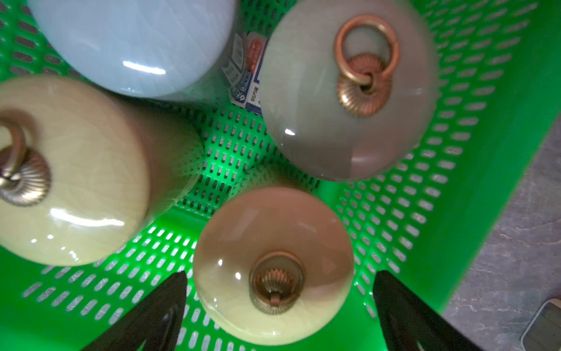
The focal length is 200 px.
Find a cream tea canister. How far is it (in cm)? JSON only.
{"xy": [273, 264], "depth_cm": 8.3}
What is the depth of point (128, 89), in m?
0.081
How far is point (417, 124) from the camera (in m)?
0.085
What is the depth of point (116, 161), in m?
0.082
